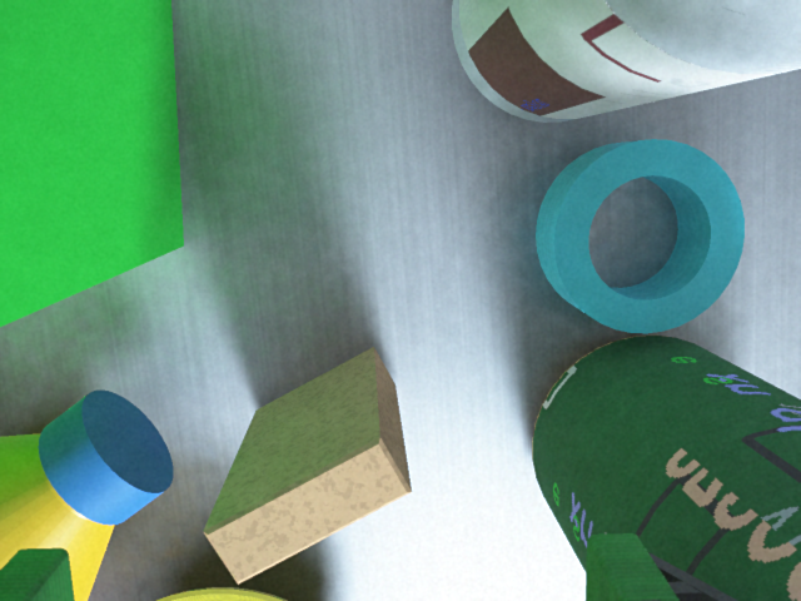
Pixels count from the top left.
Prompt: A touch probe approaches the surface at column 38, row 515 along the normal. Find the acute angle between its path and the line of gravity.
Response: Approximately 31 degrees.

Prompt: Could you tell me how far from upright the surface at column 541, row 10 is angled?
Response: Approximately 0 degrees.

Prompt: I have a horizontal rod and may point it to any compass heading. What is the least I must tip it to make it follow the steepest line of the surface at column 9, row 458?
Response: Approximately 67 degrees.

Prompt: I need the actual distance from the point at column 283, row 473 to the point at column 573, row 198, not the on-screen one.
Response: Approximately 97 mm.

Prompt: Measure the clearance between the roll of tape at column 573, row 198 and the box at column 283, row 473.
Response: Approximately 53 mm.

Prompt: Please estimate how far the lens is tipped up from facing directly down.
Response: Approximately 11 degrees.

